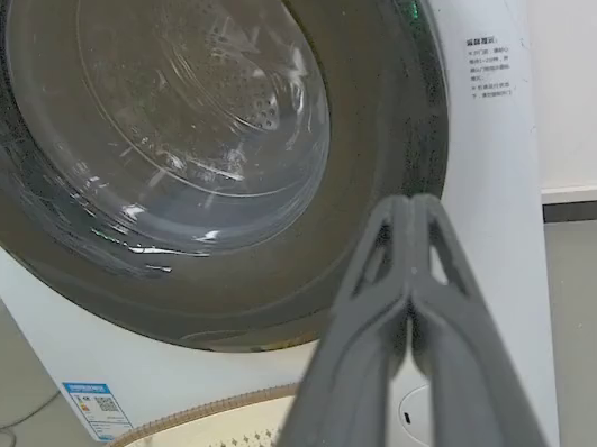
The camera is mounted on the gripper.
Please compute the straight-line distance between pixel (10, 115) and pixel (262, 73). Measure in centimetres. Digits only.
24.6

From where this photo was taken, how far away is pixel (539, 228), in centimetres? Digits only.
43.9

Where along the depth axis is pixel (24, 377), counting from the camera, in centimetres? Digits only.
108.4

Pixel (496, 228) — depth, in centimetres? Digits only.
45.3

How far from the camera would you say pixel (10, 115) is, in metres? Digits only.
0.560

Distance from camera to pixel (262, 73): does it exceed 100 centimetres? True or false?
false

